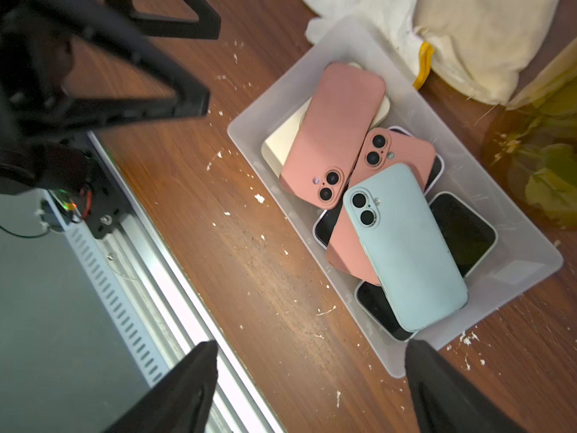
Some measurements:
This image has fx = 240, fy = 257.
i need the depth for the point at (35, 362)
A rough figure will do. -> About 15 inches
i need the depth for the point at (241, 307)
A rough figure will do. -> About 12 inches
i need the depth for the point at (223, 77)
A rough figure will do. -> About 14 inches
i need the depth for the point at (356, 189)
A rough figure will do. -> About 10 inches
